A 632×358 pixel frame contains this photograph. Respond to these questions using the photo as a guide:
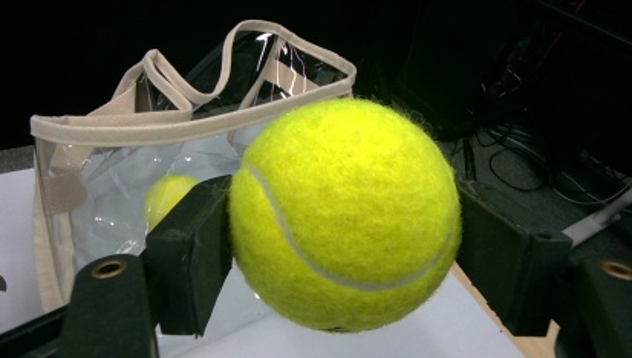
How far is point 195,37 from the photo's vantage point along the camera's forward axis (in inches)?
46.63

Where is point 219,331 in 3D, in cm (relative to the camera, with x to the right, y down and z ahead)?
(-8.8, 13.9, 30.1)

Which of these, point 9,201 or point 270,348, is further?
point 9,201

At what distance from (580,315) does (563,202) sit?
1756 millimetres

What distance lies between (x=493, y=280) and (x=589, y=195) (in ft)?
6.092

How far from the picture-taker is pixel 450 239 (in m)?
0.080

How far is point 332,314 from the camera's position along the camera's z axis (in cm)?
7.5

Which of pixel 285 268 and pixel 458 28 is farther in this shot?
pixel 458 28

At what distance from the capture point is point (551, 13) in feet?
2.864

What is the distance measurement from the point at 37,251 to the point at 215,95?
0.546 feet

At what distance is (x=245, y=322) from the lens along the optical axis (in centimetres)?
31.0

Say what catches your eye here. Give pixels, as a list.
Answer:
- tennis ball (170, 196)

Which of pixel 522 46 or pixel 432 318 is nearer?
pixel 432 318

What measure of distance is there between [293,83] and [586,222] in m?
1.523

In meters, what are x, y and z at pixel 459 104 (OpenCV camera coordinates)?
(0.674, -0.348, 1.559)

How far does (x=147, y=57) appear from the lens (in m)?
0.270

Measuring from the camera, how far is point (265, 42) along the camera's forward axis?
361mm

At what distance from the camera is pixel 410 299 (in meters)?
0.077
